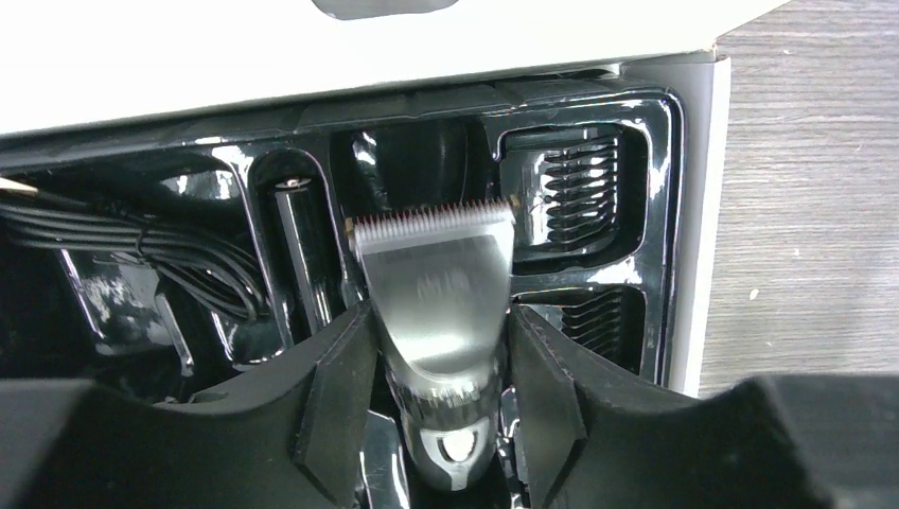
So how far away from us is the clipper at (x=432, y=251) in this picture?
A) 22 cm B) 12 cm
B
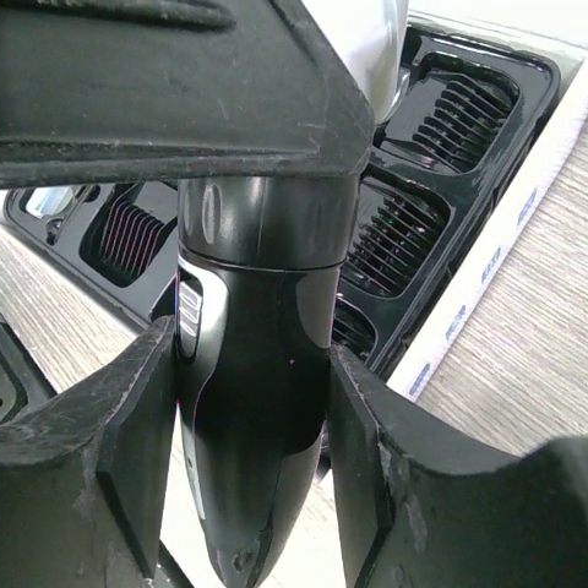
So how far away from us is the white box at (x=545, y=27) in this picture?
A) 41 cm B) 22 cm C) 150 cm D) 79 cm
B
